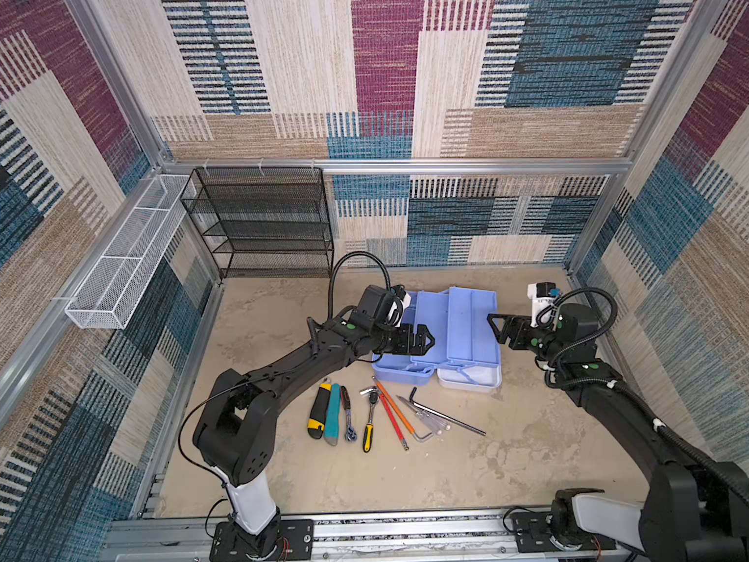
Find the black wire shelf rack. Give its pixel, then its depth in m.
(257, 221), 1.124 m
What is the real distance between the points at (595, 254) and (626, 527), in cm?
84.6
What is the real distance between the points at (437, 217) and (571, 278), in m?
0.519
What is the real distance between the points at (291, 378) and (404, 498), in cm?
45.4
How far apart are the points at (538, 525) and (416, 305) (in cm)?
56.3
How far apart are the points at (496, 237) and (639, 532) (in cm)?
88.4
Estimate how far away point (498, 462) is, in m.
0.843
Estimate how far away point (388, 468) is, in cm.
83.9
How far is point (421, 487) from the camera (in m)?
0.811
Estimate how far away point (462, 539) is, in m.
0.761
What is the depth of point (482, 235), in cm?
118.4
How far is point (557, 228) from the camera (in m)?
1.164
